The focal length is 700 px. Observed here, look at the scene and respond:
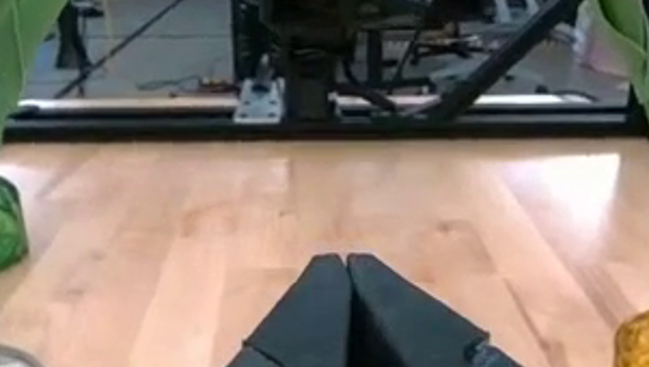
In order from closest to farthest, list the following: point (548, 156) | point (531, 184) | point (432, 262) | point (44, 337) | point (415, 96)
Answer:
point (44, 337) < point (432, 262) < point (531, 184) < point (548, 156) < point (415, 96)

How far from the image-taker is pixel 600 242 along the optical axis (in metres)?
0.540

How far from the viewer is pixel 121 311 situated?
44.3 cm

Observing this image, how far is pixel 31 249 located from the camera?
521 mm

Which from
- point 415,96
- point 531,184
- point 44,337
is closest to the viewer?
point 44,337

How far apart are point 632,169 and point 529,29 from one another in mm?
174

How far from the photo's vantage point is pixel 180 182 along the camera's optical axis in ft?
2.120

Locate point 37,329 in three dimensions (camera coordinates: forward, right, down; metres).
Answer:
(0.423, -0.178, 0.090)

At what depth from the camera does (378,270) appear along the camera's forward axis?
0.322 ft

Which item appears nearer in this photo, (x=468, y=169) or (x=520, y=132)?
(x=468, y=169)

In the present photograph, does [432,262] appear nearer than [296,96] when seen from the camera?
Yes

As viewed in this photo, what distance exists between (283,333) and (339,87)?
72.1cm

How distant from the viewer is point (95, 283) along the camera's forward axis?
1.556ft

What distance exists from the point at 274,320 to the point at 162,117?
734mm

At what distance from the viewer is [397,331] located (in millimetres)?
79

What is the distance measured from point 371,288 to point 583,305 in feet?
1.327

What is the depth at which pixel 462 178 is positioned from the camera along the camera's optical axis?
0.662 meters

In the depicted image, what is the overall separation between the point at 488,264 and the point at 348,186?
174 mm

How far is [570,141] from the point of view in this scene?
766 mm

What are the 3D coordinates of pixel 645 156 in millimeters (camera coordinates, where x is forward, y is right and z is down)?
(722, 322, -27)

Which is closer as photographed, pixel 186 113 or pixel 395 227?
pixel 395 227

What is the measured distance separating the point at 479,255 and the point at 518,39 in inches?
12.07

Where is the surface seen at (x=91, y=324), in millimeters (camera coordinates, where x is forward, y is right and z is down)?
(429, -146, 88)
